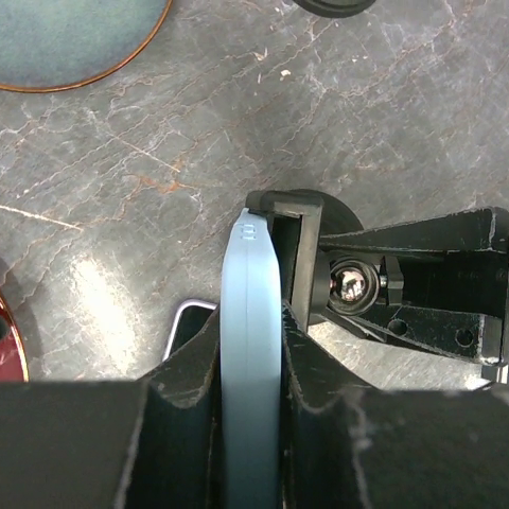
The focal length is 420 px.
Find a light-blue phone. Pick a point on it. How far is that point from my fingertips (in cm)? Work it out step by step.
Where the fingertips would meet: at (254, 308), depth ≈ 14.9 cm
Light-blue phone: at (252, 319), depth ≈ 8.9 cm
Ahead = object depth - fingertip depth = 8.9 - 14.9 = -6.0 cm
Right of the fingertips ≈ 0.0 cm
Down from the fingertips ≈ -0.5 cm
Distance = √(ahead² + right² + down²) = √((-6.0)² + 0.0² + (-0.5)²) = 6.0 cm
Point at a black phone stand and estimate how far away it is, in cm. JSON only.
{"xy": [303, 255], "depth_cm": 16.0}
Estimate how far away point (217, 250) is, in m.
0.35
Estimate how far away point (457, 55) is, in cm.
38.1
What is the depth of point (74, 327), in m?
0.33
